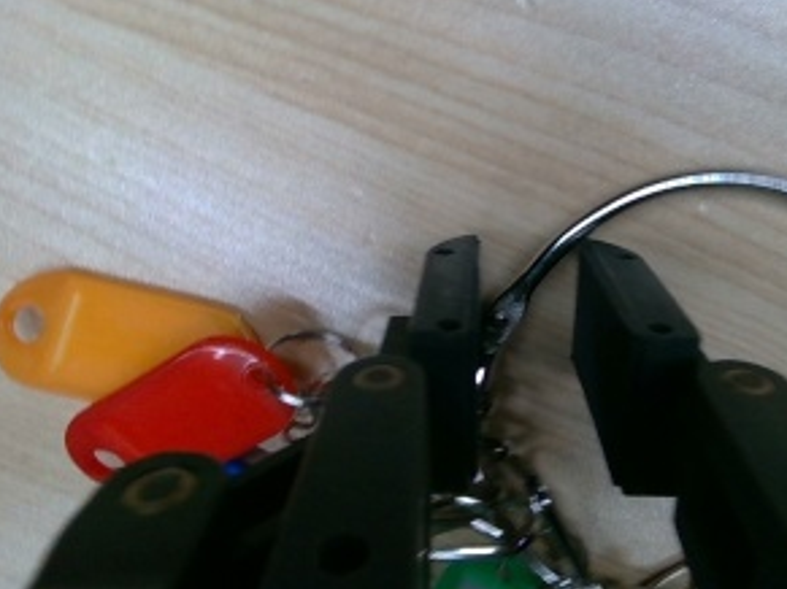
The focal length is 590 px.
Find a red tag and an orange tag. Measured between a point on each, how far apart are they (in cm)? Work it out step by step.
Red tag: pixel (182, 412), depth ~ 9.9 cm
Orange tag: pixel (112, 330), depth ~ 10.5 cm
Offset in the image plane ~ 2.0 cm
Depth offset = 10.5 - 9.9 = 0.6 cm
Distance = sqrt(offset in the image plane**2 + depth offset**2) = sqrt(2.0**2 + 0.6**2) = 2.1 cm
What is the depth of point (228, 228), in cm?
10.8
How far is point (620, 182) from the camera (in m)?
0.105
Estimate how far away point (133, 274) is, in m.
0.109
